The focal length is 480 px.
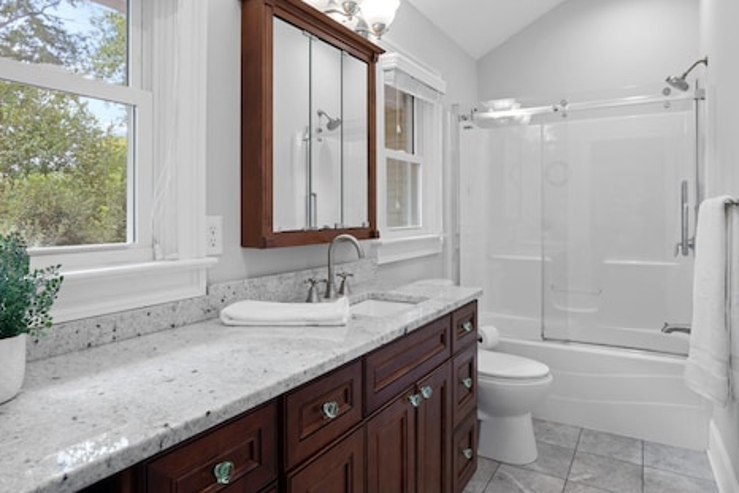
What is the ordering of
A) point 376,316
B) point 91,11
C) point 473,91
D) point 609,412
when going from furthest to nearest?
point 473,91 > point 609,412 > point 376,316 > point 91,11

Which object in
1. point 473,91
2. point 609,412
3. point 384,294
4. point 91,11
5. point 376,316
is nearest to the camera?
point 91,11

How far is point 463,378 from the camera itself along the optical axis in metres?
2.06

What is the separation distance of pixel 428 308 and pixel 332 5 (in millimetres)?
1336

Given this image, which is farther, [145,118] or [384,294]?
[384,294]

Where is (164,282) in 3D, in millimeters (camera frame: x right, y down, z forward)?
(-587, 101, 1415)

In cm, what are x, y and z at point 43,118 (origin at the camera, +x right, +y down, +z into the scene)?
(-81, -32, 120)

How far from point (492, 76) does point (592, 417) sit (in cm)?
245

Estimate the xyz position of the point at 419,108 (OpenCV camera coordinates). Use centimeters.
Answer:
(31, -86, 294)

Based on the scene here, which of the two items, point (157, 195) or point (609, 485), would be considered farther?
point (609, 485)

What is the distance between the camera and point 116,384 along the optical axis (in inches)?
39.3

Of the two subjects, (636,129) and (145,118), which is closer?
(145,118)

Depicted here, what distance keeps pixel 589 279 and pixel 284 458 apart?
2.66 m

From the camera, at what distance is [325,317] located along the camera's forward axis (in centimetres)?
146

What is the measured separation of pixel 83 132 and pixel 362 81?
4.01 ft

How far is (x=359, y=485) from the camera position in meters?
1.36

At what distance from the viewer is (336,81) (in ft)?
6.57

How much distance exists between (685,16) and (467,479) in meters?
3.06

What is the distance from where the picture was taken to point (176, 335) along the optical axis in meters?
1.37

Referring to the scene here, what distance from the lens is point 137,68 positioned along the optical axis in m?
1.40

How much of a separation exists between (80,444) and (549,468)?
7.40ft

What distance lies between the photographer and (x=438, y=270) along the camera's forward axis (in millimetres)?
3150

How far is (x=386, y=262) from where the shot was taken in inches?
99.1
